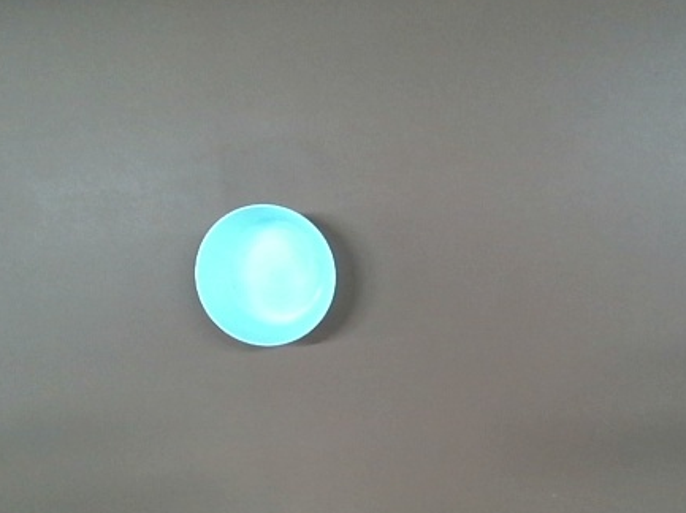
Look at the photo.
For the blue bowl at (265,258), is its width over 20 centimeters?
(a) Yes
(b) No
b

